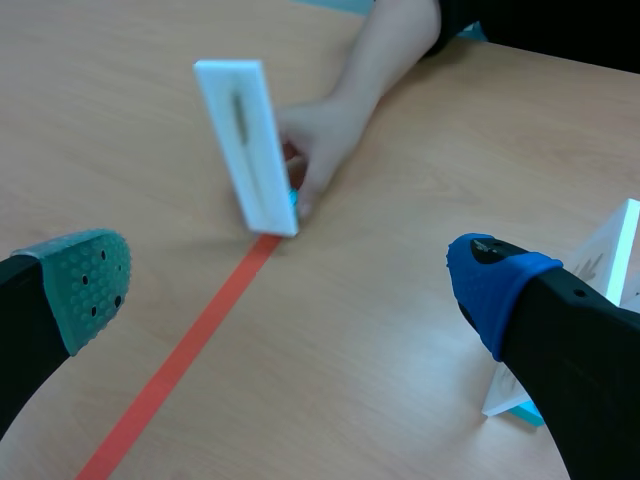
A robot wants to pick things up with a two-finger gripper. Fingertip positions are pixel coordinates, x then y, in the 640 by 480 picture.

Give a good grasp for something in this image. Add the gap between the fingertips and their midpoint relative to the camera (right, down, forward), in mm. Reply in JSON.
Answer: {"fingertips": [[189, 95], [291, 105]], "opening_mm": 80, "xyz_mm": [-64, -101, 286]}

